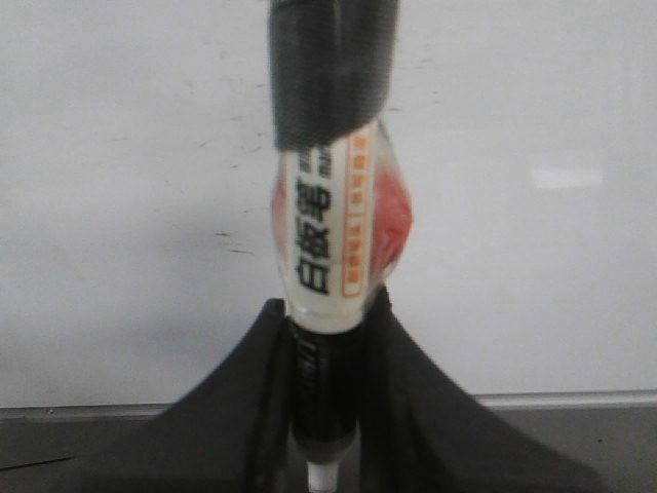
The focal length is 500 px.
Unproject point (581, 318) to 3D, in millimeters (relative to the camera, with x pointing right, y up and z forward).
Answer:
(141, -53, 283)

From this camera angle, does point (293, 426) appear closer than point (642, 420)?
Yes

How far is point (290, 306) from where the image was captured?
99mm

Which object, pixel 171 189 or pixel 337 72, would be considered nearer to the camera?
pixel 337 72

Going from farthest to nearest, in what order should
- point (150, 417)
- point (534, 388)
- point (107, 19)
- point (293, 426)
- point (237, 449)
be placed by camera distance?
point (150, 417), point (534, 388), point (107, 19), point (293, 426), point (237, 449)

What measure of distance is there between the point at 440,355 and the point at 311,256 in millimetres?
248

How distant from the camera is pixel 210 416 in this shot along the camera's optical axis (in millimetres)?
69

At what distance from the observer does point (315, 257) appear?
89 millimetres

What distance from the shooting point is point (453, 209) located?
0.795 ft

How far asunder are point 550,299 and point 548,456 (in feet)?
0.761

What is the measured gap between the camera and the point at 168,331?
0.317 metres

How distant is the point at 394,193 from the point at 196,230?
0.591 feet

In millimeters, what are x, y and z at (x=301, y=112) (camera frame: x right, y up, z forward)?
(-5, 18, 82)

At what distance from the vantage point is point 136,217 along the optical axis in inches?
10.17

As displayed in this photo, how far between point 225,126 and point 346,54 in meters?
0.154

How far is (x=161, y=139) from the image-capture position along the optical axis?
0.228 metres

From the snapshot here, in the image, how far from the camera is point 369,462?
0.095m

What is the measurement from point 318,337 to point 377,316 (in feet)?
0.050

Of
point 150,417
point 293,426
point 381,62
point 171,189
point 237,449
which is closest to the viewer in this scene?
point 237,449

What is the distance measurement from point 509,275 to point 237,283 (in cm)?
14.9

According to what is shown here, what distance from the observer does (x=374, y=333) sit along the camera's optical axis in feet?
0.331

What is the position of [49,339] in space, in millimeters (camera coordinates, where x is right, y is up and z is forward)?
(-182, -75, 331)

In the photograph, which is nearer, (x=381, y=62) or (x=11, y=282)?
(x=381, y=62)
